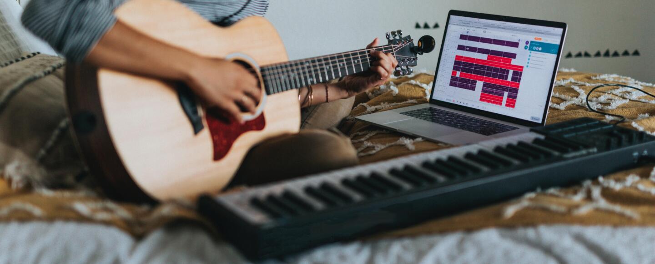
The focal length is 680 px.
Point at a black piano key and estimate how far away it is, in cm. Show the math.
Pixel: (526, 152)
Endpoints: (506, 146), (544, 158)
Span in the image = sqrt((544 - 506)**2 + (158 - 146)**2) = 40 px
True span ~ 6.6 cm
Distance = focal length * true span / span in the image = 680 * 6.6 / 40 = 112.2 cm
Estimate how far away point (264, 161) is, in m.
1.213
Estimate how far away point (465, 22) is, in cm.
169.5
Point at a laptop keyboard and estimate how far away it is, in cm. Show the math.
Pixel: (459, 120)
Endpoints: (400, 113), (516, 128)
Span in the image = sqrt((516 - 400)**2 + (128 - 113)**2) = 117 px
True span ~ 27.6 cm
Distance = focal length * true span / span in the image = 680 * 27.6 / 117 = 160.4 cm
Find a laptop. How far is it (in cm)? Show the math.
Pixel: (485, 81)
Endpoints: (403, 132), (566, 28)
Span in the image = sqrt((566 - 403)**2 + (132 - 28)**2) = 193 px
True span ~ 46.0 cm
Distance = focal length * true span / span in the image = 680 * 46.0 / 193 = 162.1 cm
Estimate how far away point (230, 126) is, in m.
1.216
